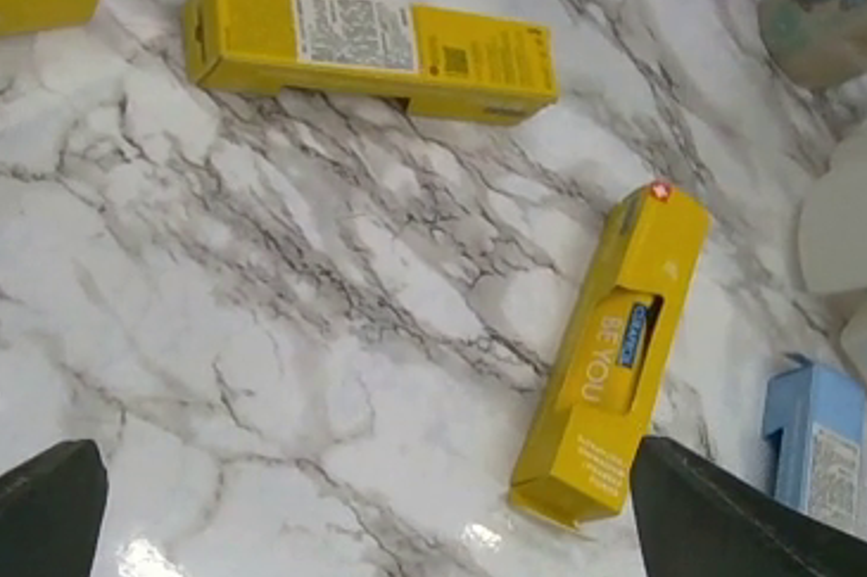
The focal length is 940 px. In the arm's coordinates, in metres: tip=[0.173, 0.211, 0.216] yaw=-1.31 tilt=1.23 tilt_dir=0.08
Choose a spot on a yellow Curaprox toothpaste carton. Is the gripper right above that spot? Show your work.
Yellow Curaprox toothpaste carton: at (260, 36)
Where the gripper would land: (121, 562)
Gap right in the picture: about 0.029 m
Gap up in the picture: about 0.197 m
Picture right, in the arm's axes = (cos(yaw), sin(yaw)) = (cos(-1.31), sin(-1.31)) = (0.258, -0.966)
Picture up, in the arm's axes = (-sin(yaw), cos(yaw)) = (0.966, 0.258)
Move = gap right * picture right + gap up * picture up = 0.029 * (0.258, -0.966) + 0.197 * (0.966, 0.258) = (0.198, 0.023) m
New position = tip + move = (0.173, 0.211) + (0.198, 0.023) = (0.371, 0.234) m
Length of the move = sqrt(0.198^2 + 0.023^2) = 0.199 m
Lined up (within 0.02 m)? 0.199 >= 0.02, so no
